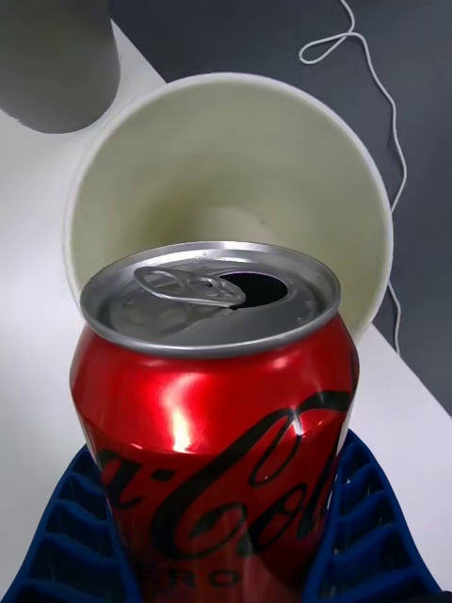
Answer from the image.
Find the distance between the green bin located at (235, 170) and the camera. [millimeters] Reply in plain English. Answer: About 342 mm from the camera.
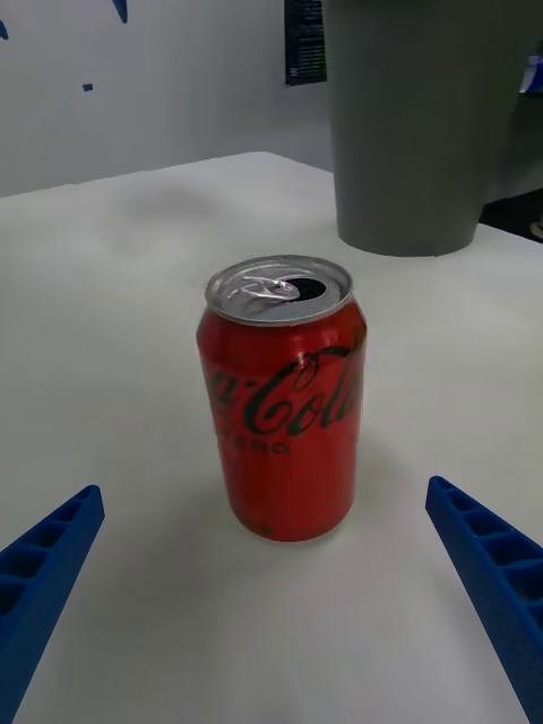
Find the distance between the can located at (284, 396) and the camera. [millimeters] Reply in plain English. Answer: About 156 mm from the camera.
